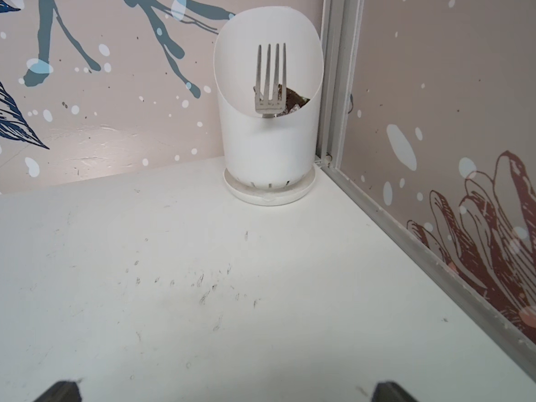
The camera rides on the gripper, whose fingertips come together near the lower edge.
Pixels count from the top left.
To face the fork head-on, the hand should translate 45 mm right and 50 mm up.
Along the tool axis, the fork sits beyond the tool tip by 265 mm.
